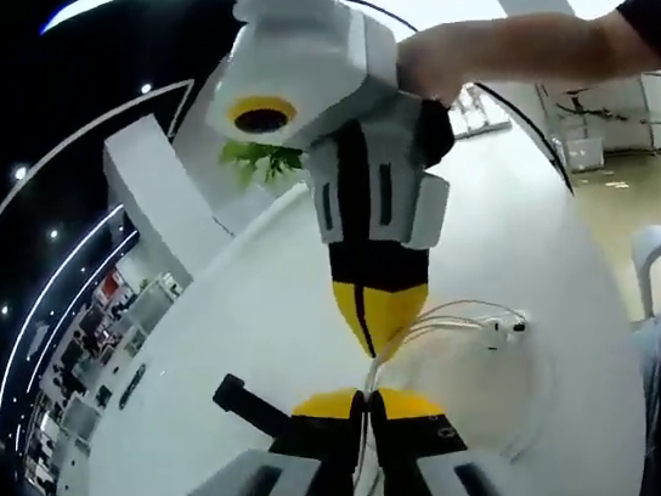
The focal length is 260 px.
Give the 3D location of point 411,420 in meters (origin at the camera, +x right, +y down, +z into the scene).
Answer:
(0.026, 0.059, 0.070)

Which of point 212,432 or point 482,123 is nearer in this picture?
point 212,432

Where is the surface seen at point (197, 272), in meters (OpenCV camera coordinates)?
(-1.411, 0.229, 2.443)

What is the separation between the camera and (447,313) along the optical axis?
0.147 m

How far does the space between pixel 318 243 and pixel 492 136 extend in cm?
37.4

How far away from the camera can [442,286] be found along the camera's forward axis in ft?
0.552

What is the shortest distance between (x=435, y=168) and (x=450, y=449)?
16.02 inches

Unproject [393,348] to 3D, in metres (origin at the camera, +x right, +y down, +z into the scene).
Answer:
(0.032, 0.051, 0.122)

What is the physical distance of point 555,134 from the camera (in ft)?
3.828

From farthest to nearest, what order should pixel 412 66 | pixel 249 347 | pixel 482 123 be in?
pixel 482 123, pixel 249 347, pixel 412 66

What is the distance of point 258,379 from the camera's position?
0.200 m

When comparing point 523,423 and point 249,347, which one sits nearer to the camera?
point 523,423

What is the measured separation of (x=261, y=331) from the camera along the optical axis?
0.268m

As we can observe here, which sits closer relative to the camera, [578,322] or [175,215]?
[578,322]

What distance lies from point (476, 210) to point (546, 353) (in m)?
0.165

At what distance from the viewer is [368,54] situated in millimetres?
78

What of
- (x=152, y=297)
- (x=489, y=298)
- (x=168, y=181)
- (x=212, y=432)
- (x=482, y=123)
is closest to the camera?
(x=489, y=298)

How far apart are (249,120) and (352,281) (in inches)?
3.82

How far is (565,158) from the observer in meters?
1.123

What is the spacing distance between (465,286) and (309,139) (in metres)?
0.136

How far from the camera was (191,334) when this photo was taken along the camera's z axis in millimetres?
414

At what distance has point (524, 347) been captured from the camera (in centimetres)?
9.5

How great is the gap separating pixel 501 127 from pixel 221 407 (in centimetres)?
62.2
